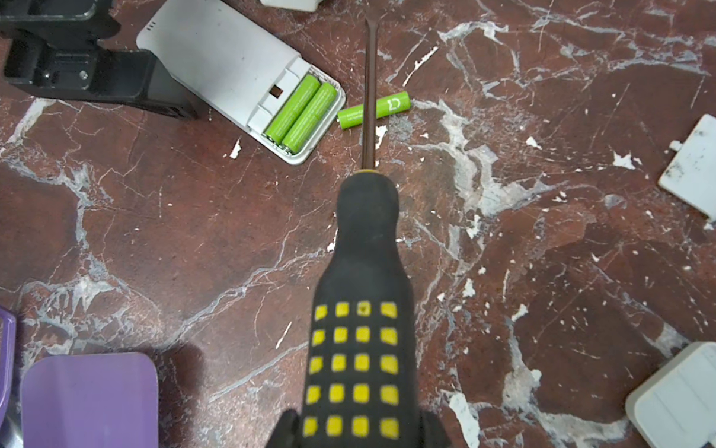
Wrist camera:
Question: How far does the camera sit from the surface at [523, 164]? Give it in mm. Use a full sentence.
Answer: The depth of the surface at [523, 164] is 229 millimeters.

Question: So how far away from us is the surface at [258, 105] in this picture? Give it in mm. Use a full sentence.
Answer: The surface at [258, 105] is at a depth of 229 millimeters.

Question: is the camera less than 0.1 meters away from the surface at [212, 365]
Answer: No.

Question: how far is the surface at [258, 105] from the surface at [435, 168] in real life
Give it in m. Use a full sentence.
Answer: As the crow flies, the surface at [435, 168] to the surface at [258, 105] is 0.108 meters.

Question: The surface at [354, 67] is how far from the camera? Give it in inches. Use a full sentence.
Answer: The surface at [354, 67] lies at roughly 9.7 inches from the camera.

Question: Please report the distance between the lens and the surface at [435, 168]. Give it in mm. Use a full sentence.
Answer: The camera is separated from the surface at [435, 168] by 232 millimeters.

